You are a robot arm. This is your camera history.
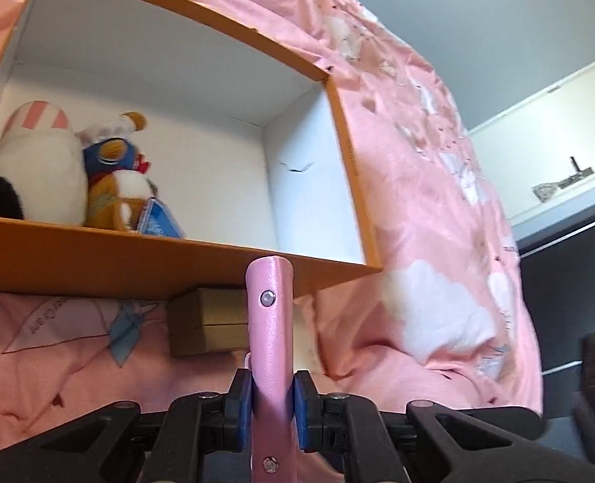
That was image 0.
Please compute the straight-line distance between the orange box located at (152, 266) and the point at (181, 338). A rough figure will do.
8 cm
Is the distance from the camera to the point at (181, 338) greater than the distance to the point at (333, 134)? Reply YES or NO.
NO
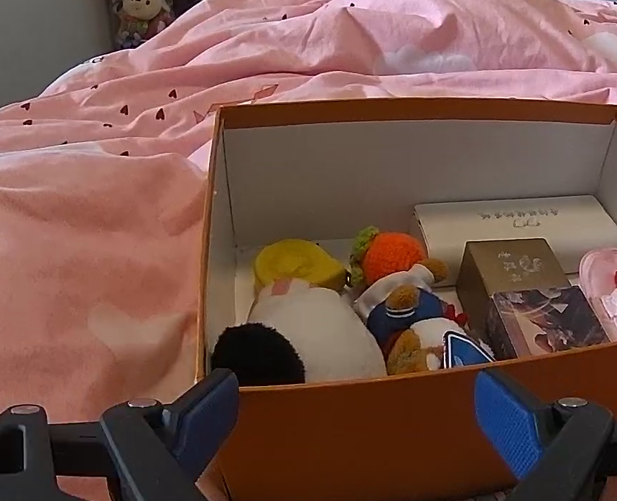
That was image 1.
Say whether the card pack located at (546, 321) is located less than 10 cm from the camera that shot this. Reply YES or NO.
NO
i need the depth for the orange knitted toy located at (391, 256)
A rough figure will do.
32 cm
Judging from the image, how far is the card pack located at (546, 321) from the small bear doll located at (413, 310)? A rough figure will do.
7 cm
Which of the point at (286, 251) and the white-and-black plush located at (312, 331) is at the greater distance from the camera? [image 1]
the point at (286, 251)
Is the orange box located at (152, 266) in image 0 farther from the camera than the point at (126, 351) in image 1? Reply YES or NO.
NO
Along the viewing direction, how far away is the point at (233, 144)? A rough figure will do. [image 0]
41 cm
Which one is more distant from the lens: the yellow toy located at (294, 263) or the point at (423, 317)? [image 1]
the yellow toy located at (294, 263)
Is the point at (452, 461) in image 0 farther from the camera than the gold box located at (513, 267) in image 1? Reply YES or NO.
NO
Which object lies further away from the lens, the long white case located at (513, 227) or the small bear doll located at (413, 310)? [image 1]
the long white case
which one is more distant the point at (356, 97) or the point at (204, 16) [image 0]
the point at (356, 97)
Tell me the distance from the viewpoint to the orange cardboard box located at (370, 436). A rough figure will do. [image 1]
19 cm
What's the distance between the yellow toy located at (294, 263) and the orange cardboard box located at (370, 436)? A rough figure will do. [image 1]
18 cm
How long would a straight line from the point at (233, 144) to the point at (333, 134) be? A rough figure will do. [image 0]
11 cm
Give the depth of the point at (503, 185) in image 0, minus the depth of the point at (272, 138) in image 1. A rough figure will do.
185 cm
